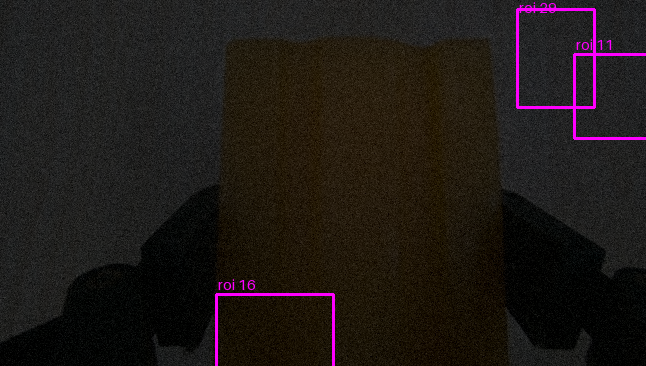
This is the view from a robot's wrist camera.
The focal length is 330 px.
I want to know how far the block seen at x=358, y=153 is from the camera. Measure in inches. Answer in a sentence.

The block seen at x=358, y=153 has a depth from the camera of 2.9 in.

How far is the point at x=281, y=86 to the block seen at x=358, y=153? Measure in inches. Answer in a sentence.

A string stretched from the point at x=281, y=86 to the block seen at x=358, y=153 would measure 1.0 in.

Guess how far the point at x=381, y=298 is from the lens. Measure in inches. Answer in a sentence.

The range from the camera to the point at x=381, y=298 is 2.8 in.

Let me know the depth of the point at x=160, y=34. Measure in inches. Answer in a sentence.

The distance between the camera and the point at x=160, y=34 comes out to 7.0 in.

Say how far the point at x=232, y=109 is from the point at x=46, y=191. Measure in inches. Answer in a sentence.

Between the point at x=232, y=109 and the point at x=46, y=191, the distance is 6.1 in.

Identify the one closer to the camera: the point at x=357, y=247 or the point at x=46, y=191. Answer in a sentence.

Depth-wise, of the point at x=357, y=247 and the point at x=46, y=191, the nearer is the point at x=357, y=247.

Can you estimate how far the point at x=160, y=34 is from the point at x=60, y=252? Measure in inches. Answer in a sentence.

The 3D distance between the point at x=60, y=252 and the point at x=160, y=34 comes to 4.9 in.

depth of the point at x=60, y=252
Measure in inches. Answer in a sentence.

Measured from the camera, the point at x=60, y=252 is 6.5 in away.

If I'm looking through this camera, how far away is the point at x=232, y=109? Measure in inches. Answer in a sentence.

The point at x=232, y=109 sits 3.0 in from the camera.

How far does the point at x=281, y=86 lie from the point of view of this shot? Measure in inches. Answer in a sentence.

The point at x=281, y=86 has a depth from the camera of 3.0 in.

